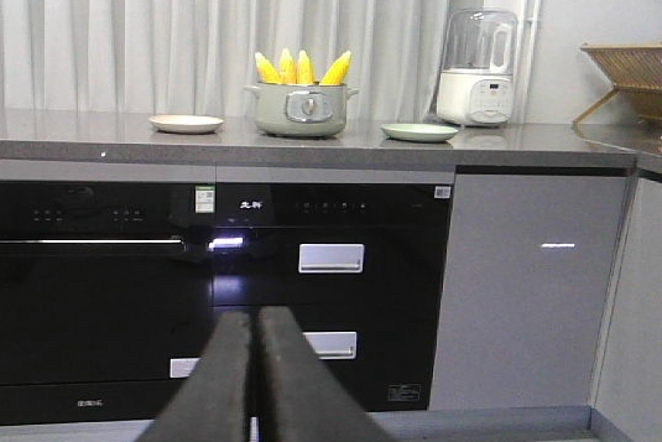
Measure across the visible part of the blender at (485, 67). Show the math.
Real size ≈ 23.2 cm
Edge pixels: (441, 64), (514, 70)
Size in the image = √((514 - 441)² + (70 - 64)²) = 73 px
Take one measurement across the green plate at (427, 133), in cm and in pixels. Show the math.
Real size ≈ 18.0 cm
Edge pixels: (384, 133), (455, 133)
Size in the image = 455 - 384 = 71 px
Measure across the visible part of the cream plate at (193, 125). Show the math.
Real size ≈ 17.9 cm
Edge pixels: (151, 125), (222, 125)
Size in the image = 222 - 151 = 71 px
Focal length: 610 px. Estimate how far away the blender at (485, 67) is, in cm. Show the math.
Distance = focal length · real size / size in the image = 610 · 23.2 / 73 = 193.9 cm
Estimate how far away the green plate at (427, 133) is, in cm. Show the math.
Distance = focal length · real size / size in the image = 610 · 18.0 / 71 = 154.6 cm
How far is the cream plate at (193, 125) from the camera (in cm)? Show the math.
Distance = focal length · real size / size in the image = 610 · 17.9 / 71 = 153.8 cm
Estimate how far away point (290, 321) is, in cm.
11.0
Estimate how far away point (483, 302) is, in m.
1.608
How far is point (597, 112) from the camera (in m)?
2.174
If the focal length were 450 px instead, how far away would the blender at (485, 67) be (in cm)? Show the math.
Distance = focal length · real size / size in the image = 450 · 23.2 / 73 = 143.0 cm
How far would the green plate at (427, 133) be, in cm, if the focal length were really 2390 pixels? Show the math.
Distance = focal length · real size / size in the image = 2390 · 18.0 / 71 = 605.9 cm
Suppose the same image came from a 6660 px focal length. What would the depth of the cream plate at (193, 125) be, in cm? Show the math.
Distance = focal length · real size / size in the image = 6660 · 17.9 / 71 = 1679.1 cm
